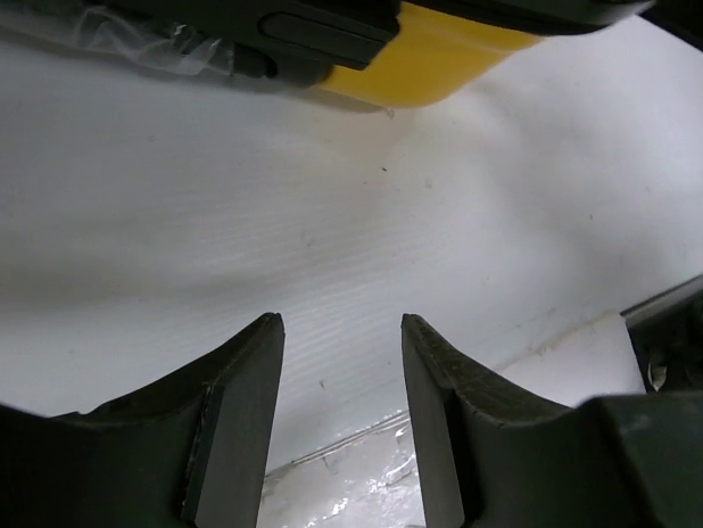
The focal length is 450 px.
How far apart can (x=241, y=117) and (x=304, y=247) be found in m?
0.069

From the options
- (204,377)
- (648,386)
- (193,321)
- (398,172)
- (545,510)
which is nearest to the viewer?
(545,510)

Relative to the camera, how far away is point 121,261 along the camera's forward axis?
0.587 ft

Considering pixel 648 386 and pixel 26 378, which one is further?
pixel 648 386

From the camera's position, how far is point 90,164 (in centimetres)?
18.1

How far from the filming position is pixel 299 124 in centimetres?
22.8

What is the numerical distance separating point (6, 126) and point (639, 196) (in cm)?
41.8

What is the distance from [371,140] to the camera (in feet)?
0.810

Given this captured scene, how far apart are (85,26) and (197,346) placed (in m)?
0.127

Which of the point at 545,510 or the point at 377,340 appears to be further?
the point at 377,340

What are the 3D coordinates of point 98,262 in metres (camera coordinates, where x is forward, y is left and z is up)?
(0.175, 0.099, 0.001)

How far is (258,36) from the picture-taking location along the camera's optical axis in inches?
5.79

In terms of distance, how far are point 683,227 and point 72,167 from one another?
457 millimetres

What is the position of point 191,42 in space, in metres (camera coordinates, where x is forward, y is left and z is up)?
(0.168, 0.060, 0.083)

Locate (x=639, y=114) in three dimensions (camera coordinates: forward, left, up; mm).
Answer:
(388, -255, 132)

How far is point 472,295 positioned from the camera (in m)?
0.260

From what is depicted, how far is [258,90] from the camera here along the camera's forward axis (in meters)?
0.221

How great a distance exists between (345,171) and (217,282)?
3.50 inches

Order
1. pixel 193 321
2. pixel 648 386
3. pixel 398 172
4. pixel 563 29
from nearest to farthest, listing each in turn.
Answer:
pixel 563 29
pixel 193 321
pixel 398 172
pixel 648 386

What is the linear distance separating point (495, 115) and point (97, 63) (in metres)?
0.232

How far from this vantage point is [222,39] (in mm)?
161

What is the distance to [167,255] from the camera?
0.615 feet

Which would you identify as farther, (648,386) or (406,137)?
(648,386)
